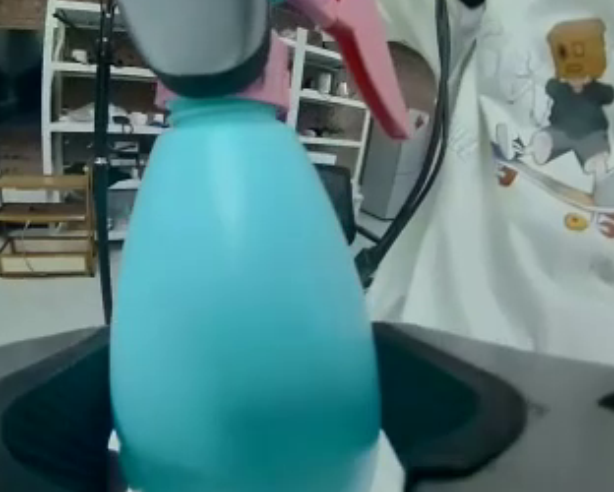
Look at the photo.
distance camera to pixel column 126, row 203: 7.4 feet
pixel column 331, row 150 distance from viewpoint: 10.6 feet
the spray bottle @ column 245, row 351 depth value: 0.2 feet
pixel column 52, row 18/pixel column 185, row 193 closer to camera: pixel column 185, row 193
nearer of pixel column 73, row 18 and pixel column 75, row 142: pixel column 73, row 18
